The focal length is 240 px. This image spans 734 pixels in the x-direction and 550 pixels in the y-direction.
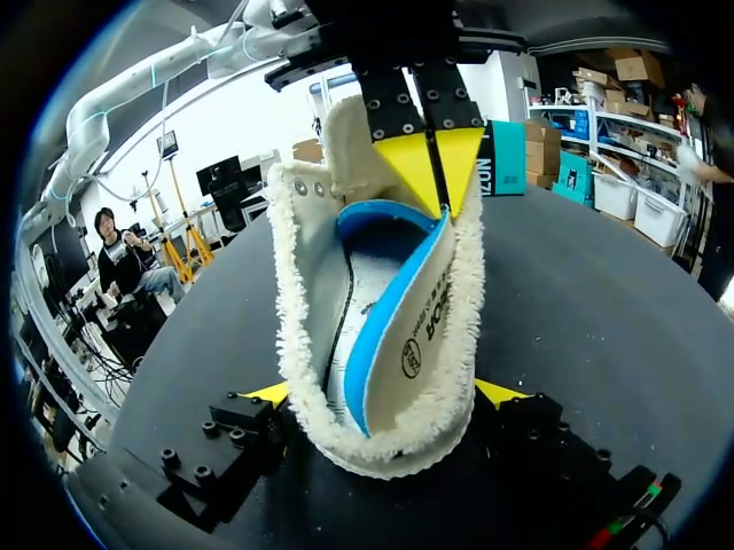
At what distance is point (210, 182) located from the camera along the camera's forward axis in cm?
213.1

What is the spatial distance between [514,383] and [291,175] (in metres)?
0.158

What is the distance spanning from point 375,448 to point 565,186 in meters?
1.801

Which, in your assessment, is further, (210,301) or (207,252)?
(207,252)

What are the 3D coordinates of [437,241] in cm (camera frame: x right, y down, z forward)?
(1.8, -1.7, 7.8)

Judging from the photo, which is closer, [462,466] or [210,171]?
[462,466]

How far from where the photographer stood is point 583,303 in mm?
136

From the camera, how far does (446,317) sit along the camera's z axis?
78 mm

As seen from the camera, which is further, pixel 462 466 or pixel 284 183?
pixel 284 183

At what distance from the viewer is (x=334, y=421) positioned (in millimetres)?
61

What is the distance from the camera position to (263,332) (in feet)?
0.527

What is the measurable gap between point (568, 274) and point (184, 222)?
11.606ft

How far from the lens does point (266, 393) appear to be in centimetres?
8.8

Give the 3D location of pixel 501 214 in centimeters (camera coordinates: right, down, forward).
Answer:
(16.9, -11.0, 30.1)

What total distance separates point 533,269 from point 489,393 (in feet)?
0.475

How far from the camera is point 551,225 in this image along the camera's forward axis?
0.259 metres

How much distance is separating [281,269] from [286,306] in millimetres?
18

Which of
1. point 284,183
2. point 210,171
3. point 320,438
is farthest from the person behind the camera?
point 210,171

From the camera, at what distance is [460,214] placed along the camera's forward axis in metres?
0.087

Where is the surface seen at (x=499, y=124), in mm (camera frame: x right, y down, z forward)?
(204, -294, 310)

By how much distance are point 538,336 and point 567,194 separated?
5.497 ft

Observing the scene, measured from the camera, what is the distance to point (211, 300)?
0.213 m

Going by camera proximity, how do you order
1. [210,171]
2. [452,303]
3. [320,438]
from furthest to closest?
[210,171]
[452,303]
[320,438]
